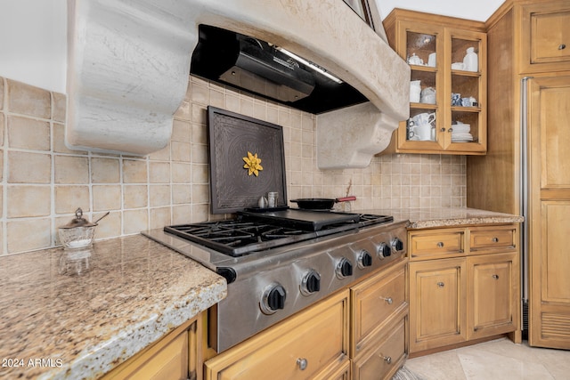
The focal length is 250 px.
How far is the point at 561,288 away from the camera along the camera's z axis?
5.47ft

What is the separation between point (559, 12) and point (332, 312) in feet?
8.27

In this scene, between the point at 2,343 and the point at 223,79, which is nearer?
the point at 2,343

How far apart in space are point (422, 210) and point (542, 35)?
4.76ft

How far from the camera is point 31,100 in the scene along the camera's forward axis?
0.77 metres

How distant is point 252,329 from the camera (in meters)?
0.61

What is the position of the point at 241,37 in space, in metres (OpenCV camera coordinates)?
(-0.18, -0.63, 1.03)

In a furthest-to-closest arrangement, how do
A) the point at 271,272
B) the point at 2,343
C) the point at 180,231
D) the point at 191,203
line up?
1. the point at 191,203
2. the point at 180,231
3. the point at 271,272
4. the point at 2,343

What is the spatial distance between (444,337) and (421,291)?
36cm

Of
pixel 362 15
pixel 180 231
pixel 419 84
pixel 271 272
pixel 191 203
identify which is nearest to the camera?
pixel 271 272

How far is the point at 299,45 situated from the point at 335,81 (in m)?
0.60

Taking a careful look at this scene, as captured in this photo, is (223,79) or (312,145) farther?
(312,145)

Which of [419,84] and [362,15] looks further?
[419,84]

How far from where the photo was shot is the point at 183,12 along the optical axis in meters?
0.68

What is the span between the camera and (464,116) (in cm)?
209

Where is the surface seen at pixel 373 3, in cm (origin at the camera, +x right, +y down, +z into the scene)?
(58, -122, 162)

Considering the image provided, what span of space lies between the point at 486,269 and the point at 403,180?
0.89 metres

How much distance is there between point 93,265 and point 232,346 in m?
0.40

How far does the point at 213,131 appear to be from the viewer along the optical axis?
1.23 m

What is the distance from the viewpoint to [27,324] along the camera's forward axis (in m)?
0.34

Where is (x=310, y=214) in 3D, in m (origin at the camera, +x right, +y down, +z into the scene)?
(0.13, 0.12, 1.23)

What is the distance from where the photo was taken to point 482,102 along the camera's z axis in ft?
6.58

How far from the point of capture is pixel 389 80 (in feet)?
4.68
